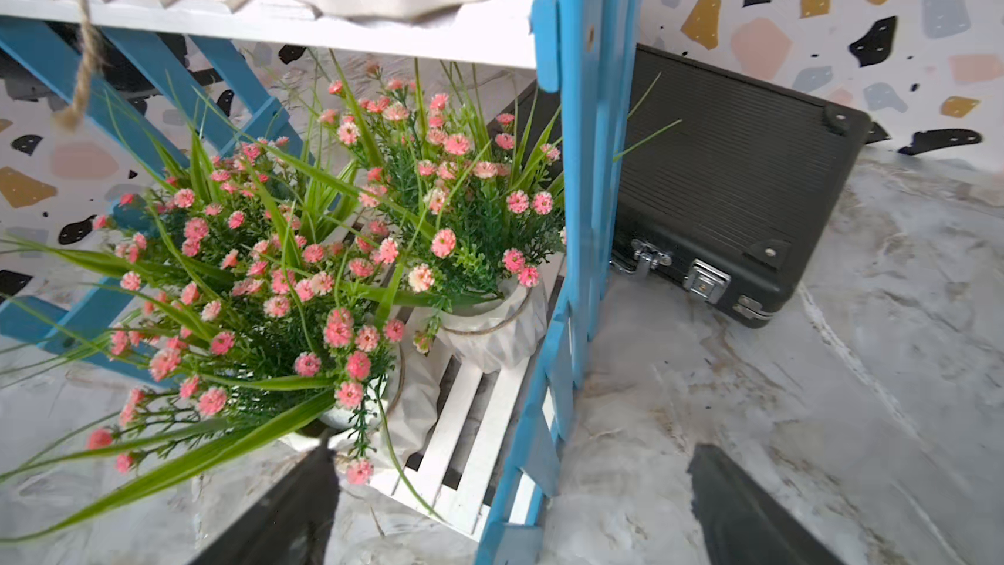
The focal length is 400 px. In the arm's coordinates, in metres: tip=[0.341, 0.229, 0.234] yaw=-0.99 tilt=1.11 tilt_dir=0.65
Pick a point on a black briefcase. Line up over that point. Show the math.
Black briefcase: at (735, 185)
Going straight down, the gripper lands at: (565, 527)
Offset right in the picture ≈ 0.155 m
Offset up in the picture ≈ 0.211 m
Picture right, in the arm's axes = (cos(yaw), sin(yaw)) = (cos(-0.99), sin(-0.99)) = (0.549, -0.836)
Picture up, in the arm's axes = (-sin(yaw), cos(yaw)) = (0.836, 0.549)
Move = offset right · picture right + offset up · picture up = 0.155 · (0.549, -0.836) + 0.211 · (0.836, 0.549) = (0.261, -0.014) m
Target = tip + move = (0.341, 0.229) + (0.261, -0.014) = (0.602, 0.215) m
Distance to move = √(0.261² + (-0.014)²) = 0.261 m
Lined up to begin with (within 0.02 m)? 0.261 ≥ 0.02, so no
